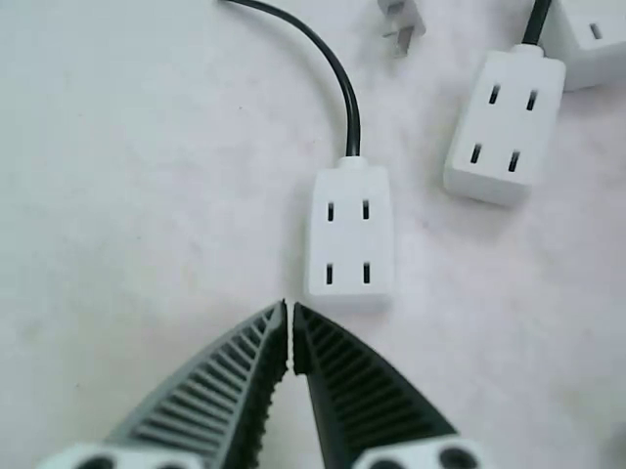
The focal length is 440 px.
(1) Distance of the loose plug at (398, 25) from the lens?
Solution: 181 mm
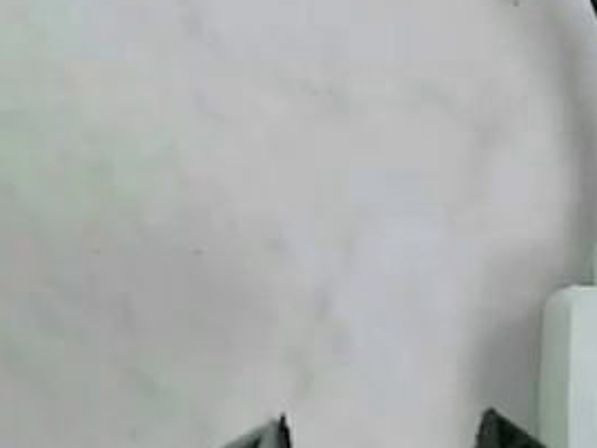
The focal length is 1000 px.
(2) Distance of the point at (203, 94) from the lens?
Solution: 184 mm
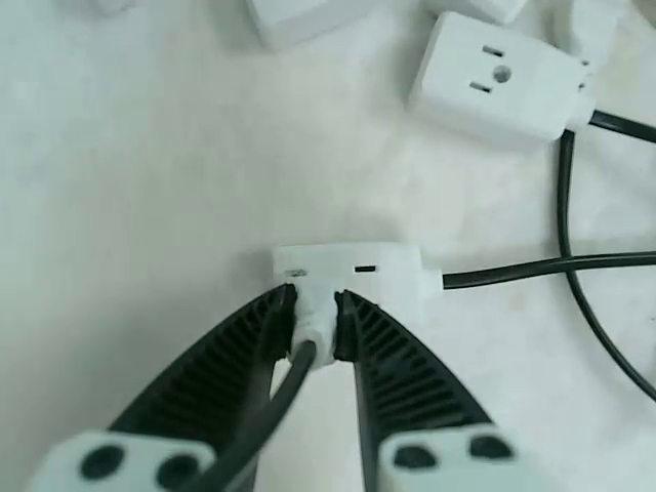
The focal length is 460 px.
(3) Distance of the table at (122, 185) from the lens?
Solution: 163 mm
